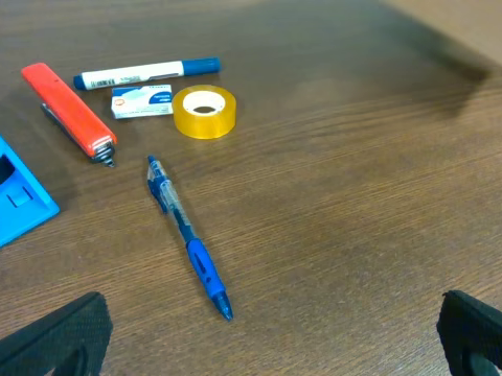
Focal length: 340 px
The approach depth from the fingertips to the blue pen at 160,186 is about 15.6 centimeters.
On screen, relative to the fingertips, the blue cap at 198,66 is higher.
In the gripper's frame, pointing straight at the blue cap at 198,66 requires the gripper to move up.
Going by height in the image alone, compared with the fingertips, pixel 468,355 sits lower.
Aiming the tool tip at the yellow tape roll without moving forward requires 6.8 centimeters to the left and 0.5 centimeters up.
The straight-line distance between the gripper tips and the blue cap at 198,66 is 30.9 centimeters.
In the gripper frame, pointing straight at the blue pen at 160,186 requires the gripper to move down.
